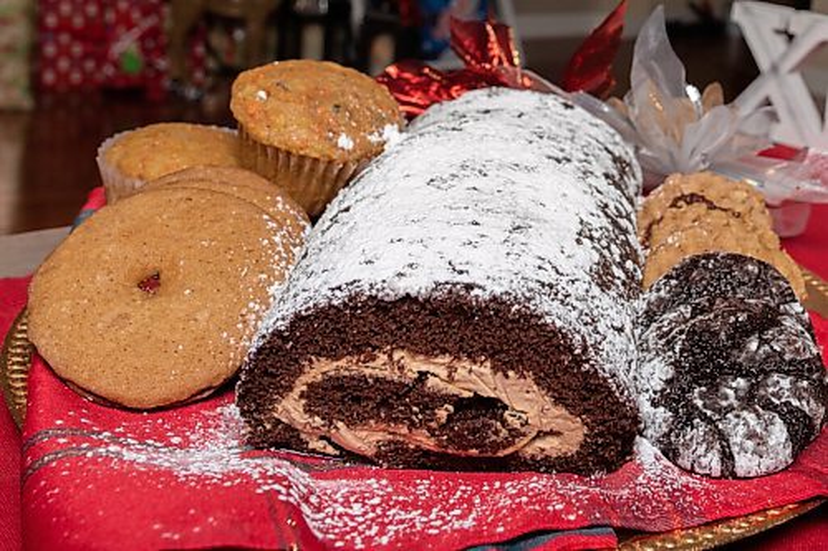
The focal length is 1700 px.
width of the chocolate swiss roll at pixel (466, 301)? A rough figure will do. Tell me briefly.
I'd estimate 124 millimeters.
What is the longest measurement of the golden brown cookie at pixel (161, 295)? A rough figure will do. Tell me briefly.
Around 98 millimeters, longest side.
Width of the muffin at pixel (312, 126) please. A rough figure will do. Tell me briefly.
About 65 millimeters across.
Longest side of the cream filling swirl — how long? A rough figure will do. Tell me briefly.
I'd say 95 millimeters.
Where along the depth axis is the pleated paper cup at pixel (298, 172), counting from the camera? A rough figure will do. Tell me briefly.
That's 686 millimeters.
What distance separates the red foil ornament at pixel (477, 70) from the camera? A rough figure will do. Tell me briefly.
I'd say 806 millimeters.
